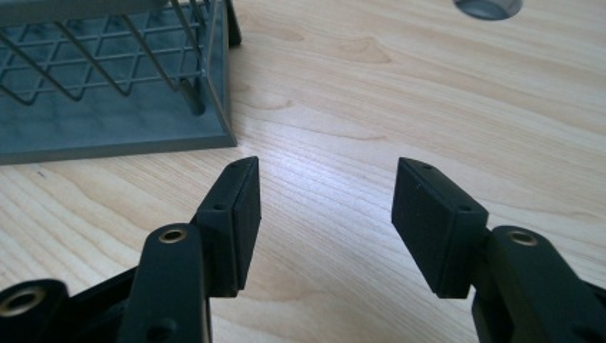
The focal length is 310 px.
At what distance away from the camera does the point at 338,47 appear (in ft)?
0.75

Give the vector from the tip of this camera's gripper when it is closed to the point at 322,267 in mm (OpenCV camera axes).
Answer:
(1, 43, 47)

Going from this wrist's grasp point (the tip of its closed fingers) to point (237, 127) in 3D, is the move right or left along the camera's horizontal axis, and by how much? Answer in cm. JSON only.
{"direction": "left", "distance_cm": 5.1}

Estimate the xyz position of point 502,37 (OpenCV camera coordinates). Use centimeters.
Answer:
(14.3, -9.6, 22.1)

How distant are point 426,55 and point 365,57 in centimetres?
4.3

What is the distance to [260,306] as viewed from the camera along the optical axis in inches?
6.03

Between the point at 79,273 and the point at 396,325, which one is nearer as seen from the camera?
the point at 396,325

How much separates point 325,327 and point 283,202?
0.222 ft

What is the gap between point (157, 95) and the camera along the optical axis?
0.20m

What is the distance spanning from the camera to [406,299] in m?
0.15

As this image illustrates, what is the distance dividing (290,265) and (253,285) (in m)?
0.02

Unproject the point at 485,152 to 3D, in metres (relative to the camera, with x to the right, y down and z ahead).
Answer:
(0.107, -0.011, 0.182)

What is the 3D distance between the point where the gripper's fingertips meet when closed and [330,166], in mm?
73

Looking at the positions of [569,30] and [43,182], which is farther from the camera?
[569,30]

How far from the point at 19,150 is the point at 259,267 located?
168 millimetres

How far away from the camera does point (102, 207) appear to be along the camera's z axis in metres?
0.18

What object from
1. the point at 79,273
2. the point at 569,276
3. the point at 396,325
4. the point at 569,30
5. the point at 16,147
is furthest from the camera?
the point at 569,30

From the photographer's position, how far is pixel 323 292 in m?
0.15

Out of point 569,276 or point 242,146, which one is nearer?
point 569,276

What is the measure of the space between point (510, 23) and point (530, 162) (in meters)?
0.12

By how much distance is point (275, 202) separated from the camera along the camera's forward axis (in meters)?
0.18

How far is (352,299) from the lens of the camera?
0.15m

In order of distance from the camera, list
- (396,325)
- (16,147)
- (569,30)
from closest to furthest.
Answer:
(396,325), (16,147), (569,30)

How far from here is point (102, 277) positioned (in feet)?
0.54

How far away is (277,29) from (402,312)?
0.21 metres

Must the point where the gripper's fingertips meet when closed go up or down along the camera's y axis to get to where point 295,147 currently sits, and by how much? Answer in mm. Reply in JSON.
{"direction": "up", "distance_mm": 21}

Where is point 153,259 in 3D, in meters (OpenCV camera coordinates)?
(-0.029, 0.017, 0.061)
